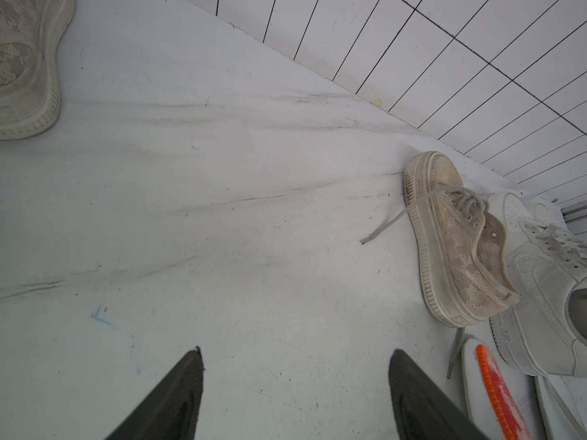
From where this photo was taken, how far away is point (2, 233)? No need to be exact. 18 cm
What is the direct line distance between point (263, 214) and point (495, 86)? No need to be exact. 46 cm
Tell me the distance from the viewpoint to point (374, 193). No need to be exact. 37 cm
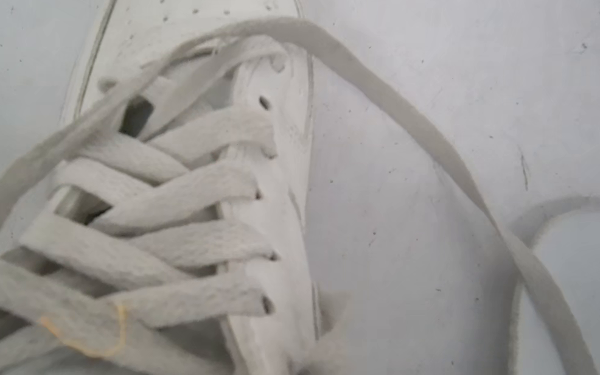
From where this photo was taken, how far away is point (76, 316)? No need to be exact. 6 cm
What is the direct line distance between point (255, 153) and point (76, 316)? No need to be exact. 5 cm
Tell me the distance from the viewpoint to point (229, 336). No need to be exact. 7 cm
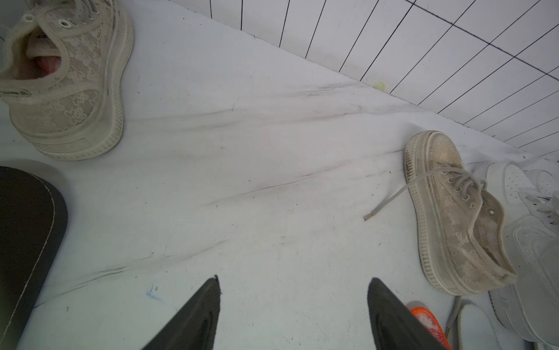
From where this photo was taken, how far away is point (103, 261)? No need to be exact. 20 cm
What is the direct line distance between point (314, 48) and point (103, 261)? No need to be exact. 44 cm
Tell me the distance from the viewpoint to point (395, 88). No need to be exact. 43 cm
